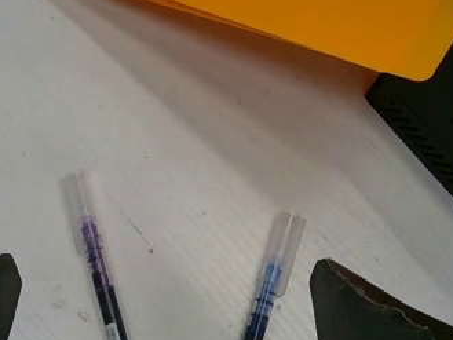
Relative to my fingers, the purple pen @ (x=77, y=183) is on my left.
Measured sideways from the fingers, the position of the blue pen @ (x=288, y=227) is 6.0 cm to the right.
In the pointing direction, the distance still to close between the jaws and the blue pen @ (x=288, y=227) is 9.5 cm.
